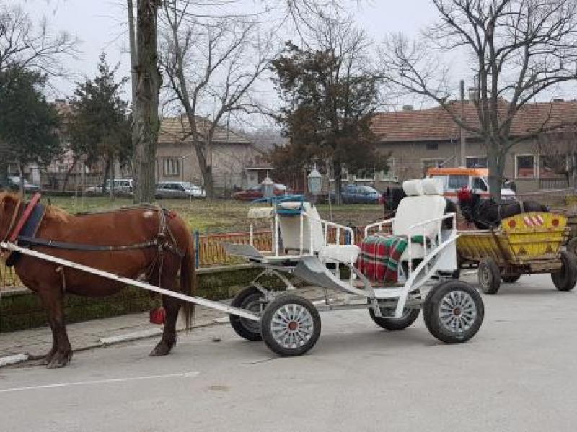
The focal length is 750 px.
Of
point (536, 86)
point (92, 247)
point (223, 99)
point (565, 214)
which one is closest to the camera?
point (92, 247)

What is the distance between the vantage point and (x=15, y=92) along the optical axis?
52.9m

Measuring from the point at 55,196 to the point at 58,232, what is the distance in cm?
4328

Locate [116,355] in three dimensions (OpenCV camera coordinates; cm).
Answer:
(-203, 164, 889)

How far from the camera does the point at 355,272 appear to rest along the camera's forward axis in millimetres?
8781

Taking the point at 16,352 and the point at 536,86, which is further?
the point at 536,86

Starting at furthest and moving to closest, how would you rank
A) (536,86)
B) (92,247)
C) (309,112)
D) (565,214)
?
(309,112) > (536,86) > (565,214) > (92,247)

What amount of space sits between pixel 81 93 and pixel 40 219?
4683 cm

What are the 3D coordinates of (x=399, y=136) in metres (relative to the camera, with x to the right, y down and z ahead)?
(8.10, -5.79, 54.84)

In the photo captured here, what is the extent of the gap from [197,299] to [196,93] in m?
47.0

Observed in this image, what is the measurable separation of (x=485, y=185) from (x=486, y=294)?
74.0 feet

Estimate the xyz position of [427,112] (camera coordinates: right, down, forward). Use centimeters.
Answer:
(1030, -768, 5594)

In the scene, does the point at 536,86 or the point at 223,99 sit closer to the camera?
the point at 536,86

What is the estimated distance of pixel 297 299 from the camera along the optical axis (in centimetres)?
827

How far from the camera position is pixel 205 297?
12.5 meters

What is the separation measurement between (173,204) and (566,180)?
25972mm

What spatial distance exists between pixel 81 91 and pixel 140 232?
46.8 metres

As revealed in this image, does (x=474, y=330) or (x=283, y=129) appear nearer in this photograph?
(x=474, y=330)

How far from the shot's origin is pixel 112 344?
9555mm

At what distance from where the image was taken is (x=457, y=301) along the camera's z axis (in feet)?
29.1

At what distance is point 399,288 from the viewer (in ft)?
29.6

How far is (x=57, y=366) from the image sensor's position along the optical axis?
8133 millimetres

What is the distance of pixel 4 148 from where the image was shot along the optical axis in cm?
4744
